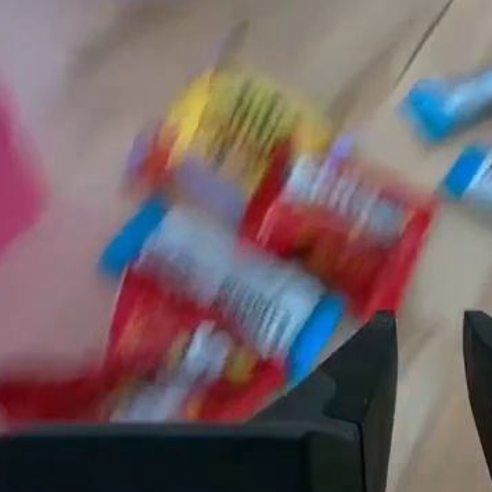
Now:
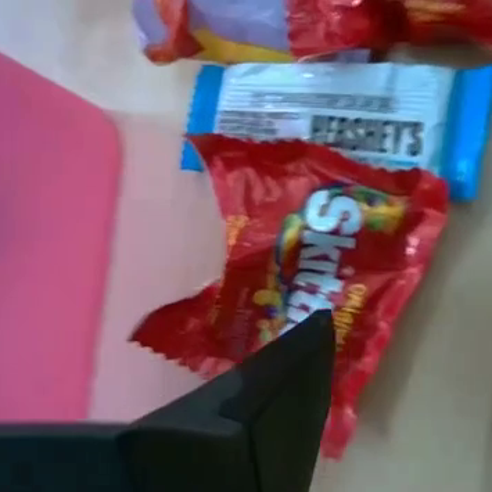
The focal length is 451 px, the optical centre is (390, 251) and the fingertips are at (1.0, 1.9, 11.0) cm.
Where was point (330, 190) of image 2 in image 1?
[216, 329]
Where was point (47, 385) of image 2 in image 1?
out of view
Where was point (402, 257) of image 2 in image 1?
[241, 398]
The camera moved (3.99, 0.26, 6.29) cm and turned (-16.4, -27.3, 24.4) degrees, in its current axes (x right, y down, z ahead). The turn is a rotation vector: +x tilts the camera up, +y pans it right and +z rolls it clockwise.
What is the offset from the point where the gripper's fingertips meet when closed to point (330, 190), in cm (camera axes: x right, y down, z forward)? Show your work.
In image 1: (216, 329)
Lens distortion: small
With the camera's turn undone = (216, 329) rotated by (16.4, 27.3, -24.4) degrees = (453, 216)
Shift in x = 453 - 330 = 123 px
Pixels from centre = 453 - 390 = 63 px
Depth = (focal length · move right - pixels from centre · move ahead) / shift = (451 · 3.99 - 63 · 6.29) / 123 = (1799.49 - 396.27) / 123 = 1403.22 / 123 = 11.4 cm
Right of the camera = (x - centre x) · depth / focal length = (330 - 390) · 11.4 / 451 = -1.5 cm
Down from the camera = (y - centre y) · depth / focal length = (190 - 251) · 11.4 / 451 = -1.5 cm
Offset = (right, down, depth) - fingertips = (-1.5, -1.5, 11.4) - (1.0, 1.9, 11.0) = (-2.5, -3.4, 0.4) cm
Between the fingers? no
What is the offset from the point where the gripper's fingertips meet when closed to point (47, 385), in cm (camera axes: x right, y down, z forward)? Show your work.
In image 1: out of view, so can't triangulate
Estimated depth ≈ 13.8 cm
Right of the camera ≈ -10.7 cm
Down from the camera ≈ 4.2 cm
Offset = (right, down, depth) - fingertips = (-10.7, 4.2, 13.8) - (1.0, 1.9, 11.0) = (-11.7, 2.3, 2.8) cm
Between the fingers? no
